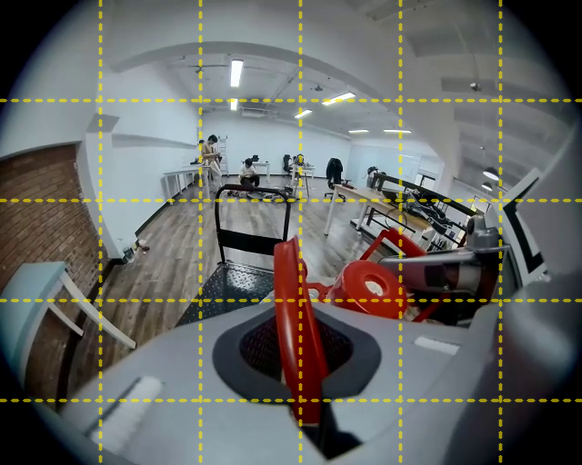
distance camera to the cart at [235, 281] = 3.1 feet
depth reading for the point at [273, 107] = 14.9 feet
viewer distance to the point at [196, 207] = 8.1 feet
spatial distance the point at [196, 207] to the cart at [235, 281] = 7.6 feet
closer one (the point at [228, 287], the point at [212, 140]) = the point at [228, 287]
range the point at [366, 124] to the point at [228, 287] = 25.8 feet
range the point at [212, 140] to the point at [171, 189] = 5.1 feet
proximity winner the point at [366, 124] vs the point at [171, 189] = the point at [171, 189]
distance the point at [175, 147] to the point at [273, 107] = 14.2 feet
